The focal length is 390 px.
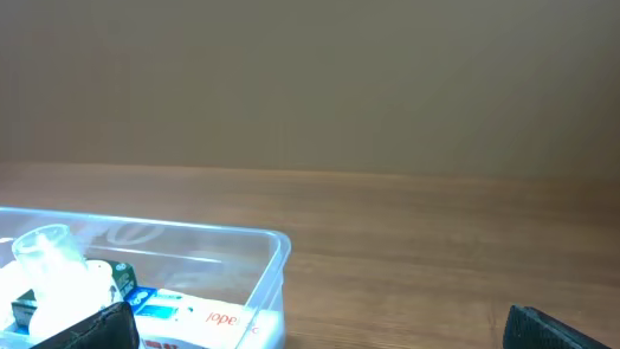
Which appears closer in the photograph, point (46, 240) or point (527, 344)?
point (527, 344)

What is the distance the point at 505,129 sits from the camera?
1.845 feet

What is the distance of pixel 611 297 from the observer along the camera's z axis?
13.36 inches

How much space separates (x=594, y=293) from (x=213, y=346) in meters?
0.35

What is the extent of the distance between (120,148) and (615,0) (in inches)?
32.10

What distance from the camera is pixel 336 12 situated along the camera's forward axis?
0.55 metres

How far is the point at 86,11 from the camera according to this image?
2.109 feet

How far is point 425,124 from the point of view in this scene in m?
0.59

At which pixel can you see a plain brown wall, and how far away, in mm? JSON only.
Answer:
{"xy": [335, 66], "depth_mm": 584}

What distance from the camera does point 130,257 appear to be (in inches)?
14.63

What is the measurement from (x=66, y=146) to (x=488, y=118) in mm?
772

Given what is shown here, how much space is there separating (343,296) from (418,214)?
187 mm

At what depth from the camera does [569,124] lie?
53.7 centimetres

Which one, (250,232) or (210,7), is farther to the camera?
(210,7)

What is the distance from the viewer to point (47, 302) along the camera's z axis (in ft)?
0.90

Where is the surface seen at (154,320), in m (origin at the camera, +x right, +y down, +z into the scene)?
(-0.125, 0.118, 0.314)

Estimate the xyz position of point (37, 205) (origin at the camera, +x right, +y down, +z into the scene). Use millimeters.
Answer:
(-427, 49, 622)

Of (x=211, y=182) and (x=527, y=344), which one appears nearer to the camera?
(x=527, y=344)
